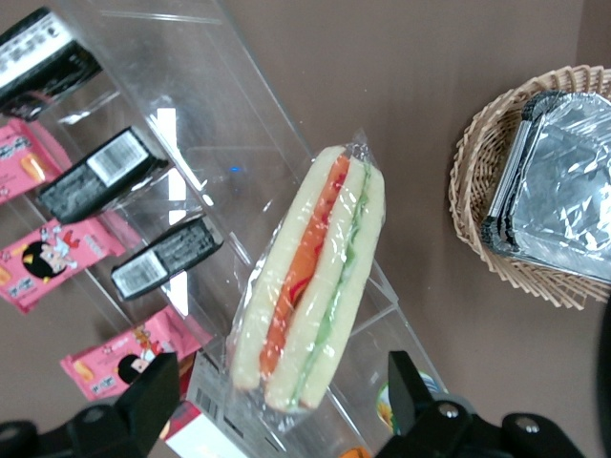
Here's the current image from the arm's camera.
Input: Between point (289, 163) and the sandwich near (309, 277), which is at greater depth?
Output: Point (289, 163)
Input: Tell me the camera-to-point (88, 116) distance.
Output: Approx. 34.5 centimeters
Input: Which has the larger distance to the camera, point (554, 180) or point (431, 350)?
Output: Point (431, 350)
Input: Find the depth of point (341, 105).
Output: Approx. 38.0 centimeters
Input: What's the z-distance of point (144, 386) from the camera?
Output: Approx. 11.4 centimeters
